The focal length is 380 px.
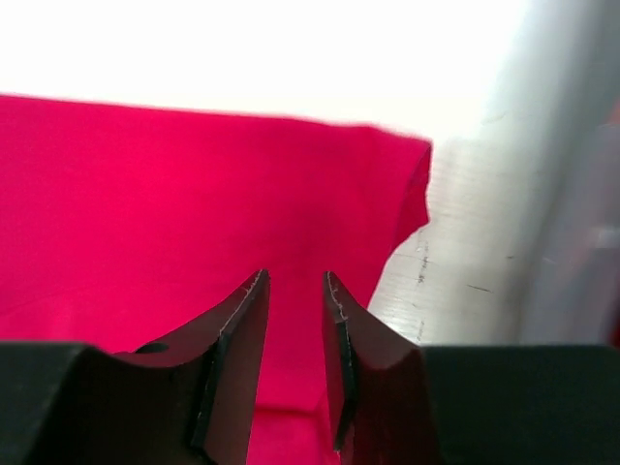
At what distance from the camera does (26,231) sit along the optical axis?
0.213 metres

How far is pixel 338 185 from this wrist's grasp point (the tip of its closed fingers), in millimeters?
67

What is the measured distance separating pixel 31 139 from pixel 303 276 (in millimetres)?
166

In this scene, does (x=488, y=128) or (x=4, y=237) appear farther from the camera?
(x=4, y=237)

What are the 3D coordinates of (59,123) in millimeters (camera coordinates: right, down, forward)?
(-135, -62, 202)

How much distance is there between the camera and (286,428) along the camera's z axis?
0.709ft

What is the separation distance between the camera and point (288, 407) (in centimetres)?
21.5

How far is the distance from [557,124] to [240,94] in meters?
0.159

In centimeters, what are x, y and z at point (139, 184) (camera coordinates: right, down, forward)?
(-9.2, -2.9, 20.4)

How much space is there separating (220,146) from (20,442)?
0.182 meters

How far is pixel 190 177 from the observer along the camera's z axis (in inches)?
7.92

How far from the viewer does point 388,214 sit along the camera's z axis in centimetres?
19.6

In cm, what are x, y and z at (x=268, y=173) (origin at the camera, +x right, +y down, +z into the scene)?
(-2.2, -3.3, 19.7)

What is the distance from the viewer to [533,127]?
0.186 m

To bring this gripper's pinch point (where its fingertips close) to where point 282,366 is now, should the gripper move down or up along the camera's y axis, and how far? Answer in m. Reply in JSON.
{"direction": "down", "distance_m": 0.055}

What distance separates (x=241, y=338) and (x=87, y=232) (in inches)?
6.47

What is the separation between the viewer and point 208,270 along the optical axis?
208mm

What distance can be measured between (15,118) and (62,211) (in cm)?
5.5

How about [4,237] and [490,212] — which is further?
[4,237]

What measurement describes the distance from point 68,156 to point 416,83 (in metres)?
0.188

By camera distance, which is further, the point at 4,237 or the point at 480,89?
the point at 4,237

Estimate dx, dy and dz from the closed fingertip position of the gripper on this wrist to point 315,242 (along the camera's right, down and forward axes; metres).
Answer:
(0.009, -0.014, 0.052)

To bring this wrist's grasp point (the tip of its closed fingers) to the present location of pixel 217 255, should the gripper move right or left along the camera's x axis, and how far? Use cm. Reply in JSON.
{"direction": "left", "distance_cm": 4.4}

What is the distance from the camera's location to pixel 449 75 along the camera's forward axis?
0.608 feet

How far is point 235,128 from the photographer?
196 mm
